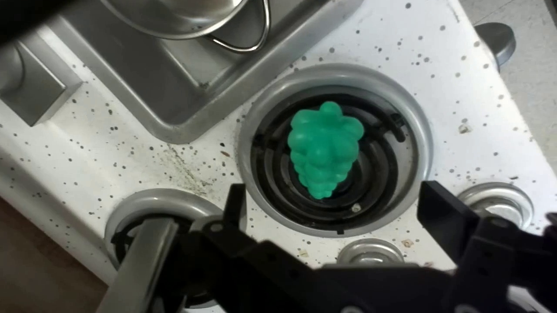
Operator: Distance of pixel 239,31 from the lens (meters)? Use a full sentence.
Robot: In camera coordinates, pixel 239,31 has a depth of 0.22 m.
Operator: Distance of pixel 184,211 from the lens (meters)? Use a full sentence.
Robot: In camera coordinates, pixel 184,211 has a depth of 0.26 m.
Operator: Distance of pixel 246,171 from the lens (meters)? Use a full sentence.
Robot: In camera coordinates, pixel 246,171 has a depth of 0.23 m.
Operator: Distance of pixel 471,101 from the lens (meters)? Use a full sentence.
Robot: In camera coordinates, pixel 471,101 has a depth of 0.19 m.
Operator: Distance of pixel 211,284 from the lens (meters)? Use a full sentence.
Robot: In camera coordinates, pixel 211,284 has a depth of 0.11 m.
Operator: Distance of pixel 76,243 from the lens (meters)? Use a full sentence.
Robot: In camera coordinates, pixel 76,243 has a depth of 0.31 m.
